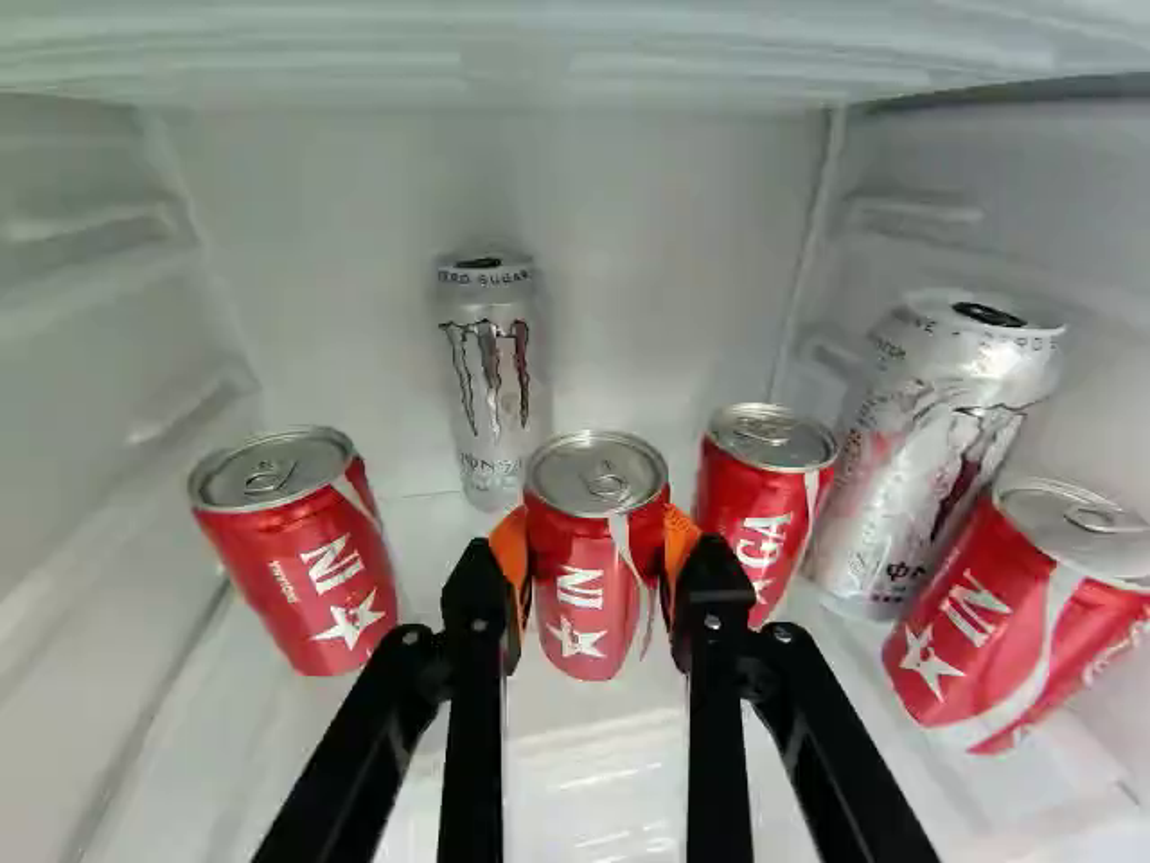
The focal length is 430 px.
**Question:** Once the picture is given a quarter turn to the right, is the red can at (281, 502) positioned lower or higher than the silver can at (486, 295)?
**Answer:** higher

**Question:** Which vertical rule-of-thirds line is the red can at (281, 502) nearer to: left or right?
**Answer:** left

